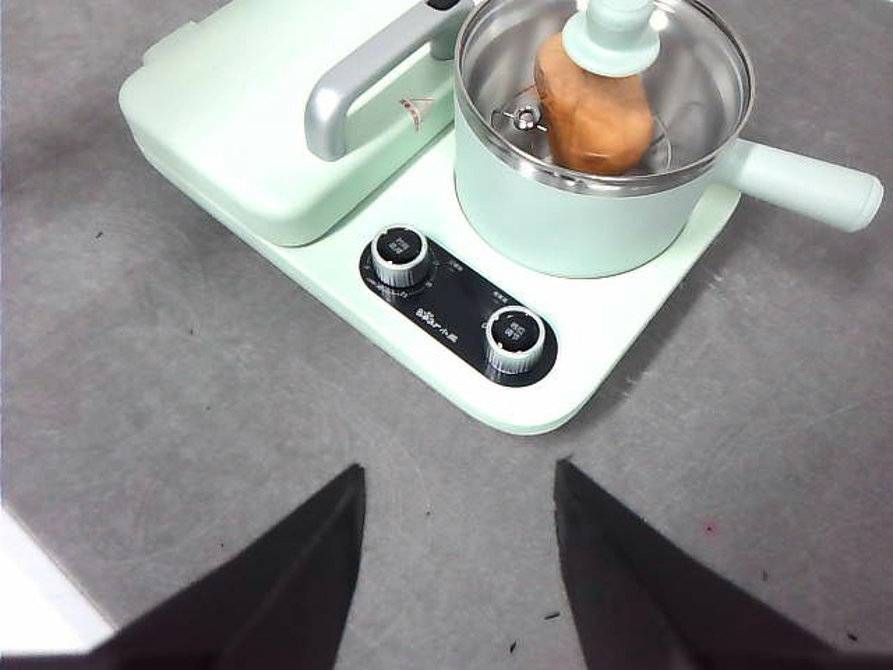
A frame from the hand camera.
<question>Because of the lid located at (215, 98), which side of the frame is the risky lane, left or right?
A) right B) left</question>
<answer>B</answer>
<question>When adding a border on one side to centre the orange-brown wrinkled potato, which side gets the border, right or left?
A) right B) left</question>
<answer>A</answer>
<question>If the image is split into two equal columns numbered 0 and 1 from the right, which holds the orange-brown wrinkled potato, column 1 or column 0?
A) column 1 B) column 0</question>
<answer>B</answer>
